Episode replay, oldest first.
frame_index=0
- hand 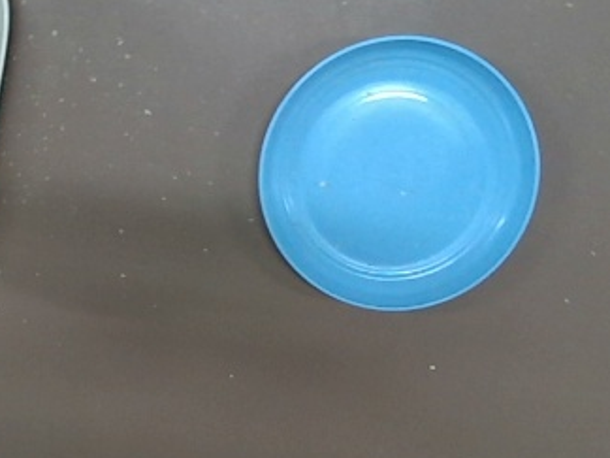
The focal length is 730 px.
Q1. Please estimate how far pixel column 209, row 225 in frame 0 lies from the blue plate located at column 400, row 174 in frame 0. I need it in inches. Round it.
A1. 6 in

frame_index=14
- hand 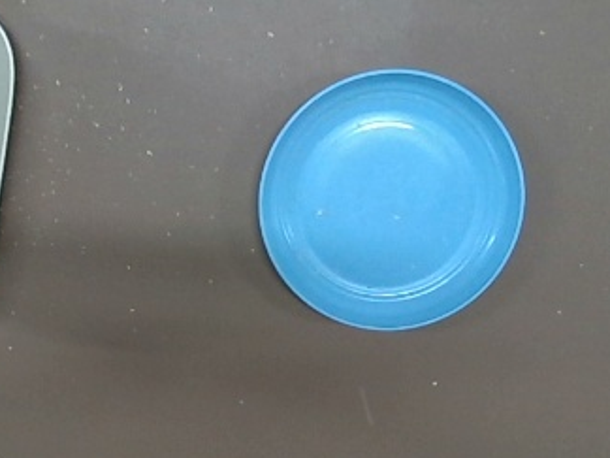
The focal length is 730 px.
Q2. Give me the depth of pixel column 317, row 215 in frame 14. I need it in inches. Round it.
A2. 23 in

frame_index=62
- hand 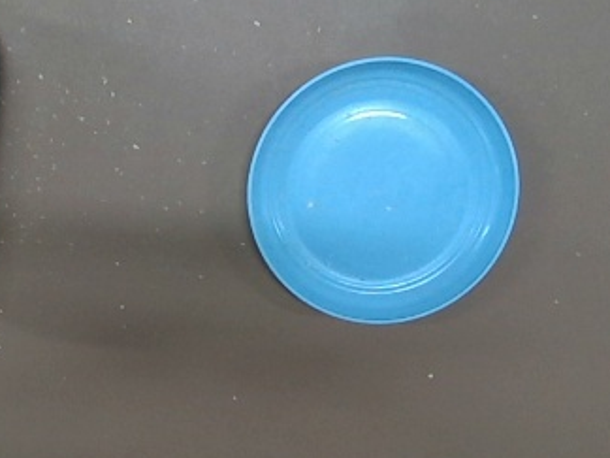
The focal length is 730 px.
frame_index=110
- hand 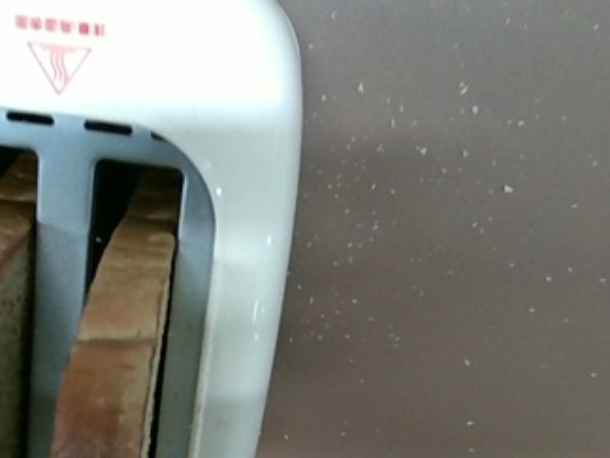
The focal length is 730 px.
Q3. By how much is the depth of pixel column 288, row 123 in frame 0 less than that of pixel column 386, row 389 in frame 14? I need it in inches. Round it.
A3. 3 in

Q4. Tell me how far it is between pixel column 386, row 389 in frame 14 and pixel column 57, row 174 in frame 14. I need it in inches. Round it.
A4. 13 in

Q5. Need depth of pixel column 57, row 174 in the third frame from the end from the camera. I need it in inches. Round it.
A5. 22 in

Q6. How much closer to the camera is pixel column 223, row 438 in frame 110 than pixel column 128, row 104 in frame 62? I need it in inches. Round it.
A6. 13 in

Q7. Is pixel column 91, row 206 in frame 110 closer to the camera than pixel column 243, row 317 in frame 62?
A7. Yep

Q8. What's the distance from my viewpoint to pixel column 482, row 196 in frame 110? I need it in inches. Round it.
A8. 15 in

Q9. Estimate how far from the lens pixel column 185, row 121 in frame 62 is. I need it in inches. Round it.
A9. 22 in

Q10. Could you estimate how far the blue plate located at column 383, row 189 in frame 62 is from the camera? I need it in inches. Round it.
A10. 22 in

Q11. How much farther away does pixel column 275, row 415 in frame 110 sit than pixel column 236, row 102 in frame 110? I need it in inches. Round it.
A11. 8 in

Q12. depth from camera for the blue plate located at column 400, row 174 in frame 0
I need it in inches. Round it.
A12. 22 in

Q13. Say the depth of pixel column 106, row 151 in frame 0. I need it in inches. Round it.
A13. 21 in

